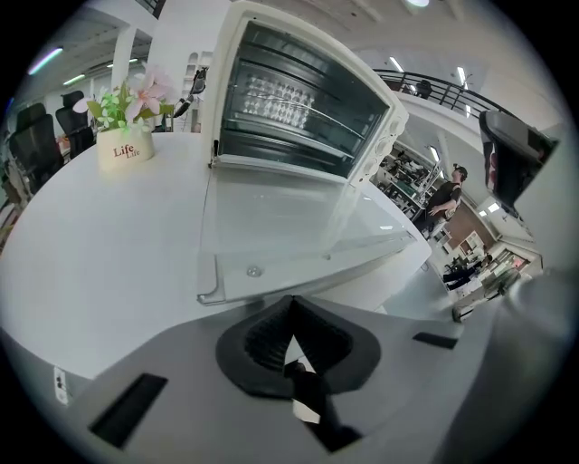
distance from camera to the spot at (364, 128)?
The spot at (364, 128) sits about 26.4 cm away.
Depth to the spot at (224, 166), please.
Close to 20.8 cm.
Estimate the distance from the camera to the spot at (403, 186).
The spot at (403, 186) sits about 156.6 cm away.
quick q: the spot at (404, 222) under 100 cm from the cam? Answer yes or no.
yes
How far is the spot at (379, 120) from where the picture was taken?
Estimated at 22.7 cm.
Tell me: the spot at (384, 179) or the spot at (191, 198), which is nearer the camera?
It looks like the spot at (191, 198) is nearer.
